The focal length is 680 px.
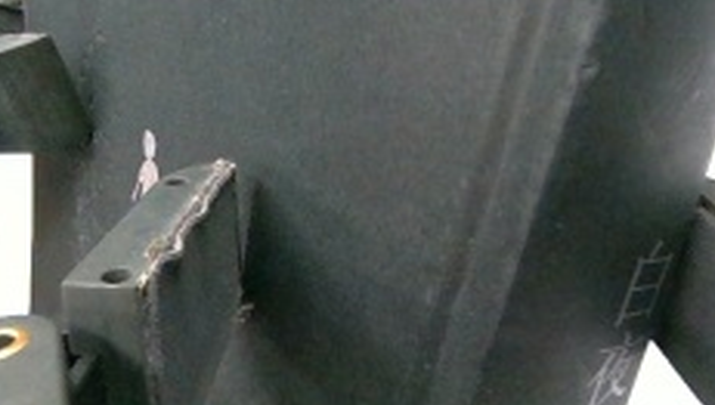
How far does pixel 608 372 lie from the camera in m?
0.080

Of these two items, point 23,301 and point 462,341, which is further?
point 23,301

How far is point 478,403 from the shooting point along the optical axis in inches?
2.79

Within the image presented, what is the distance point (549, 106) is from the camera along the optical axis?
59mm

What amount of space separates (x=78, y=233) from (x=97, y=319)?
0.101 metres

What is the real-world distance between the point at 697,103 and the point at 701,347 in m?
0.031

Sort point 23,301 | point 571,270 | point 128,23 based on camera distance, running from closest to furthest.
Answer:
1. point 571,270
2. point 128,23
3. point 23,301

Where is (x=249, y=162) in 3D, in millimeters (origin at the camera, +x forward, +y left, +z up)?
(92, 15, 5)

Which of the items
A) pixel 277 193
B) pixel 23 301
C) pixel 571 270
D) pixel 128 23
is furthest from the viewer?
pixel 23 301

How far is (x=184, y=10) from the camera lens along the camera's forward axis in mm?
100

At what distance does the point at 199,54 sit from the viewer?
0.098 m

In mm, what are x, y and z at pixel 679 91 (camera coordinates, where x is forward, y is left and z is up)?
(64, -31, 11)

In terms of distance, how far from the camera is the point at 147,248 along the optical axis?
0.244 ft

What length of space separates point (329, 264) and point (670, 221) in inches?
1.56

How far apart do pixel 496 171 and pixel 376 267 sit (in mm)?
20

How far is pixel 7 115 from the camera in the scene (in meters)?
0.137

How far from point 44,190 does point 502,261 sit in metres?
0.147

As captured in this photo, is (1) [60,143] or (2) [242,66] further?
(1) [60,143]

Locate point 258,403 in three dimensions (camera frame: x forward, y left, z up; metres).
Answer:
(0.095, 0.014, -0.028)

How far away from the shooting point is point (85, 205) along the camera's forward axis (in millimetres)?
156

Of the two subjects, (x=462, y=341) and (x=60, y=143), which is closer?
(x=462, y=341)

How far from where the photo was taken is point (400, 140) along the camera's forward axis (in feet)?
0.234

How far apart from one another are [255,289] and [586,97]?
0.175 feet
